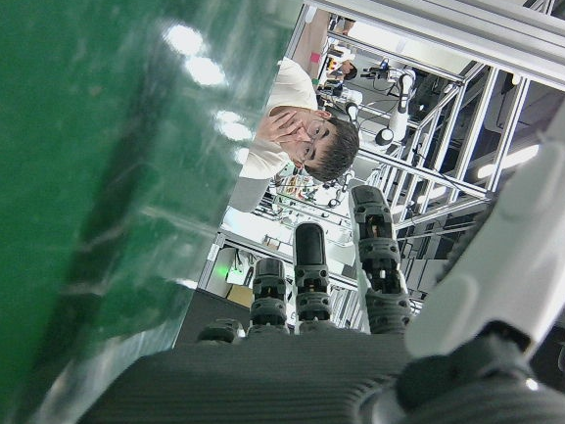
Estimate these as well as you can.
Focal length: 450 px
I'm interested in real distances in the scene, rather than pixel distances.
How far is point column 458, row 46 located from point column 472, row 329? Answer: about 49.5 centimeters
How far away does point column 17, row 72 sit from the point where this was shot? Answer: about 9.9 centimeters
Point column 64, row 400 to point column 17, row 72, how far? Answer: about 8.4 centimeters
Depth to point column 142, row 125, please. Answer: about 10.9 centimeters
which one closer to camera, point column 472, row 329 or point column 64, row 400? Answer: point column 472, row 329
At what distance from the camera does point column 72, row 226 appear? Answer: about 10.4 centimeters
